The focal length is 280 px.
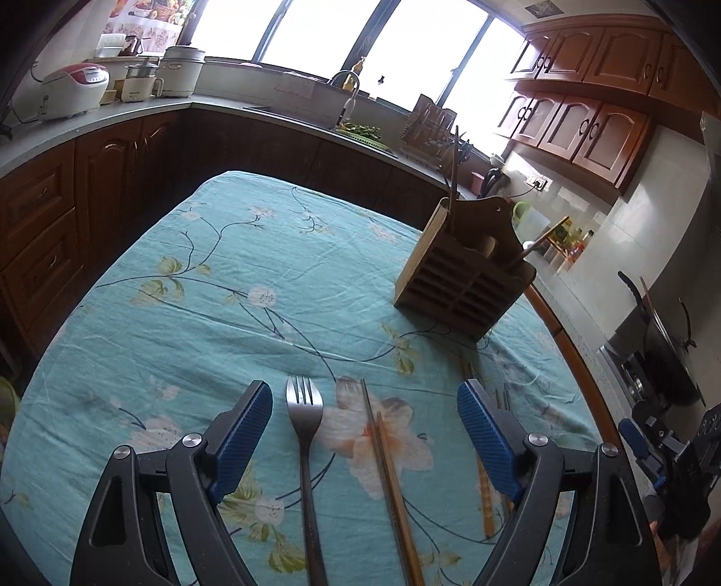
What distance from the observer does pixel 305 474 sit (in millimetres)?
181

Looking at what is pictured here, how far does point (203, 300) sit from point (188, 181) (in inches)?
53.37

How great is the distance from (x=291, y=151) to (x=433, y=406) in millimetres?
1268

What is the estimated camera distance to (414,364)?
0.316 meters

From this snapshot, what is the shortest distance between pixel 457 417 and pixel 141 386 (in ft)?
1.000

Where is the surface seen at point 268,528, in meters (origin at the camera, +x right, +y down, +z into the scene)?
(-0.061, 0.148, 0.140)

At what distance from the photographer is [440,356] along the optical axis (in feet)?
1.129

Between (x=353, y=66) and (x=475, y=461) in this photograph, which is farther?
(x=353, y=66)

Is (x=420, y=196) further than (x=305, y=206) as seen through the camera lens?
Yes

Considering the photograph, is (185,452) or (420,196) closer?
(185,452)

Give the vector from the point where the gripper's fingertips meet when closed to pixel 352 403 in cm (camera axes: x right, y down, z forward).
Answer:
(-0.7, 5.1, 11.4)

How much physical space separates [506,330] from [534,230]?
41.00 inches

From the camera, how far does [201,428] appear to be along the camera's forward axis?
0.170 metres

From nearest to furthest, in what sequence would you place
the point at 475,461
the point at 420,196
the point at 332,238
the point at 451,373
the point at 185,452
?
1. the point at 185,452
2. the point at 475,461
3. the point at 451,373
4. the point at 332,238
5. the point at 420,196

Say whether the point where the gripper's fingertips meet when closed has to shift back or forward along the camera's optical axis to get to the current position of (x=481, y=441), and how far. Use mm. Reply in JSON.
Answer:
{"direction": "back", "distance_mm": 43}

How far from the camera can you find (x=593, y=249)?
0.897 metres

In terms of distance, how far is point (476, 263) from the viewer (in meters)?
0.331

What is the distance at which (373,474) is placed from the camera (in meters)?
0.201

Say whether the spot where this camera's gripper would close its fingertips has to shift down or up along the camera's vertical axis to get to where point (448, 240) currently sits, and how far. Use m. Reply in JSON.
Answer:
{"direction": "up", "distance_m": 0.114}

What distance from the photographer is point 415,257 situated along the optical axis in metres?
0.373

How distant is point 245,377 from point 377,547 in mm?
174

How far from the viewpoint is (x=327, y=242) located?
428 mm

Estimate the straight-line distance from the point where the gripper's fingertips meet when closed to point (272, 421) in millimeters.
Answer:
112

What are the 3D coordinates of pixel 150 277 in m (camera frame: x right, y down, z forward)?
(-0.223, -0.032, 0.240)

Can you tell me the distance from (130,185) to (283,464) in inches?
50.23

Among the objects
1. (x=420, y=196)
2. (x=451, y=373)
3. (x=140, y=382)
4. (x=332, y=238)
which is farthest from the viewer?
(x=420, y=196)

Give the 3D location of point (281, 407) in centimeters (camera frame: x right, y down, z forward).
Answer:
(-6.4, 8.1, 21.3)
